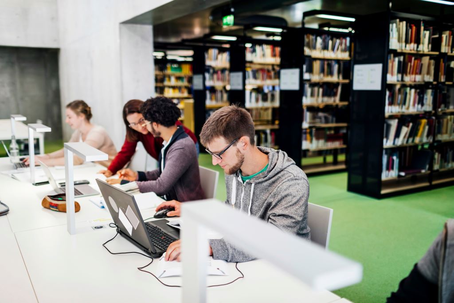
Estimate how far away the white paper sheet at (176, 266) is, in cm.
148.3
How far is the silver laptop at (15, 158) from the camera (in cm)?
366.9
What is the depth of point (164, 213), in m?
2.135
